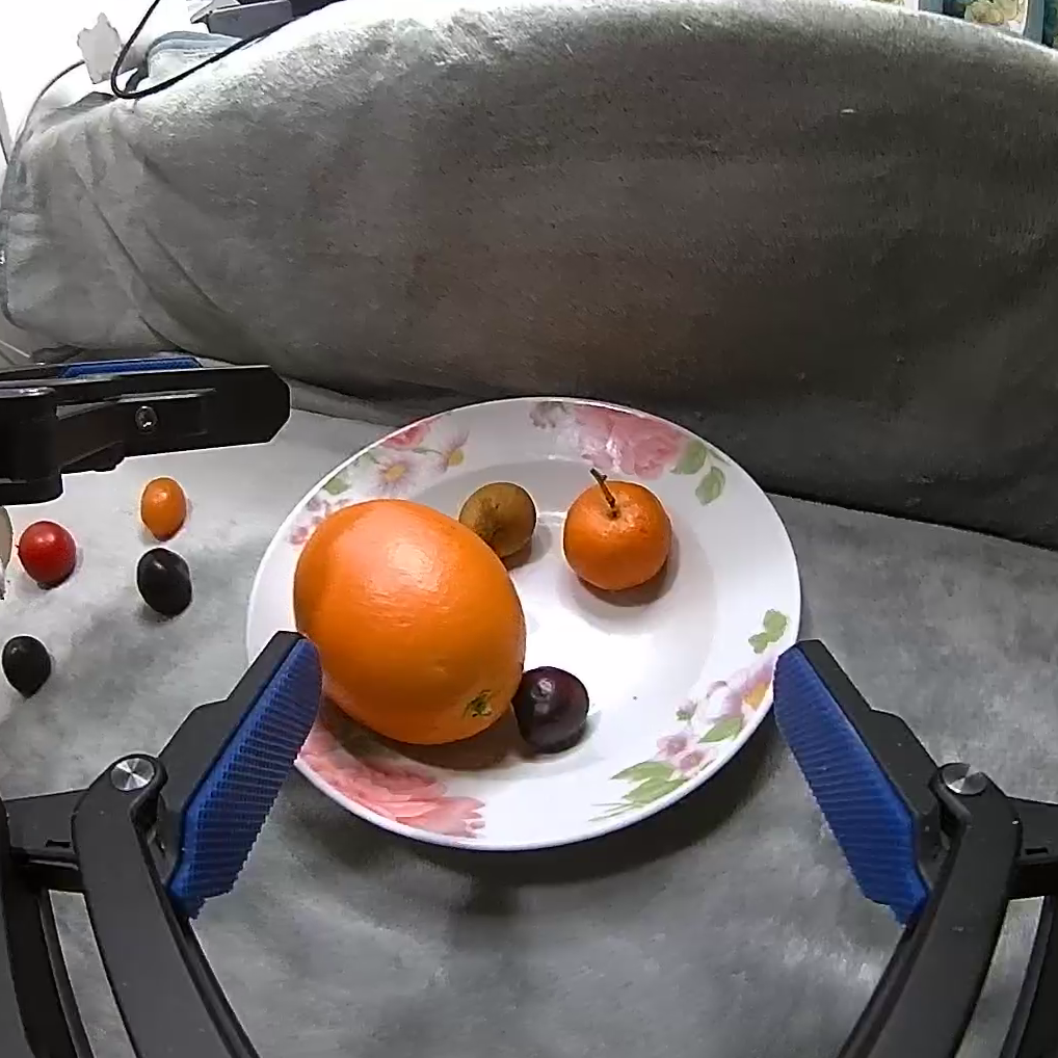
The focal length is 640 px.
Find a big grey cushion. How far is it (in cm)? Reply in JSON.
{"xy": [695, 211], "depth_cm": 19.7}
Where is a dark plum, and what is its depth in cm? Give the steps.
Location: (552, 707)
Endpoints: (513, 710), (588, 710)
Size in the image = 588 - 513 = 75 px
Physical size ≈ 2.2 cm
Depth = focal length · physical size / size in the image = 640 · 2.2 / 75 = 18.8 cm
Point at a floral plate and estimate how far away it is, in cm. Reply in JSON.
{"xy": [737, 647], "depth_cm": 18.0}
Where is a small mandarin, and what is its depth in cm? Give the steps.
Location: (617, 535)
Endpoints: (598, 592), (635, 483)
Size in the image = √((635 - 598)² + (592 - 483)²) = 115 px
Physical size ≈ 3.9 cm
Depth = focal length · physical size / size in the image = 640 · 3.9 / 115 = 21.7 cm
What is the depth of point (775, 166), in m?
0.18
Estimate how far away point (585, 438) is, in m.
0.26
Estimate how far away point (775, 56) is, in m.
0.16
